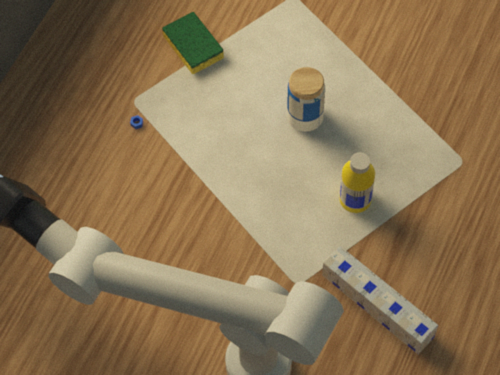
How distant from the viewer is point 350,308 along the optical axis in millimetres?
1878

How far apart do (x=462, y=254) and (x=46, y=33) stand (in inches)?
32.04

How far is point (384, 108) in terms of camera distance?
205.4 cm

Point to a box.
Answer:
[379, 300]

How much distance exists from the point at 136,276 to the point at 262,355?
0.214 m

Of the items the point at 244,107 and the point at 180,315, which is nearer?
the point at 180,315

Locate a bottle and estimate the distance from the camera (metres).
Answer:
[357, 183], 1.882 metres

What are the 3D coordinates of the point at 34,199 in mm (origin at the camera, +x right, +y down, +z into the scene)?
(-306, 17, 1748)

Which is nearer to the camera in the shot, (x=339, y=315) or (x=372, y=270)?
(x=339, y=315)

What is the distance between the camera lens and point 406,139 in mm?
2024

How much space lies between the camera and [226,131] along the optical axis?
6.681ft

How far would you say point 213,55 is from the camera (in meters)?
2.083

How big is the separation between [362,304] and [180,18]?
0.608m

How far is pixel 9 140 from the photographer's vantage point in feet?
6.679

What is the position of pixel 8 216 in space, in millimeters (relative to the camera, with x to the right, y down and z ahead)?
(-335, 40, 1706)

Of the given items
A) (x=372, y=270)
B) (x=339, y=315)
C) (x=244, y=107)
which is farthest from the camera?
(x=244, y=107)

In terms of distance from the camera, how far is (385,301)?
72.19 inches

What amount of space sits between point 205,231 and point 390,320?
33.0cm

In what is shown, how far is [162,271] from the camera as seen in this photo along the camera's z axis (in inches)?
65.44
